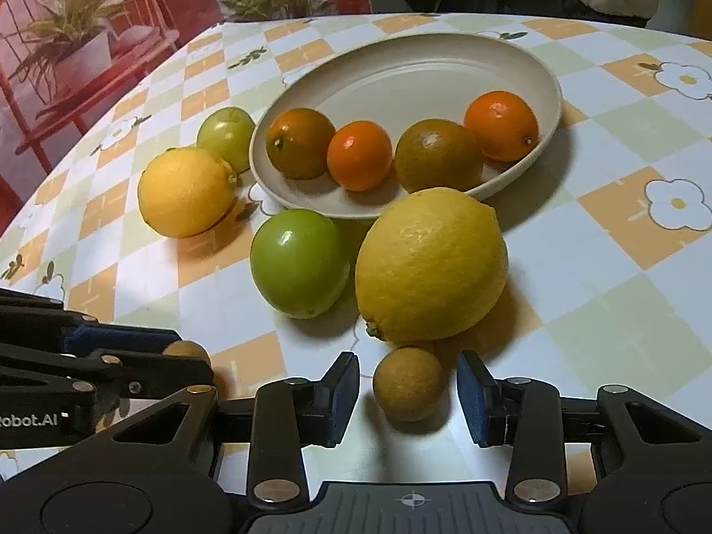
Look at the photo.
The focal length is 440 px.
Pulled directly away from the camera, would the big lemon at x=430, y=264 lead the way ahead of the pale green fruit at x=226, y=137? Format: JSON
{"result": "no"}

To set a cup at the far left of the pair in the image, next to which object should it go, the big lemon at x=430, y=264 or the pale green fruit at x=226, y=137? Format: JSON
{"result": "the pale green fruit"}

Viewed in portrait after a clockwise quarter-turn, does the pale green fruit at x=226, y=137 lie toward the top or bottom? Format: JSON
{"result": "top"}

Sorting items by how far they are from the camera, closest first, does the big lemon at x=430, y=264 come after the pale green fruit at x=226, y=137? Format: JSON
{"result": "no"}

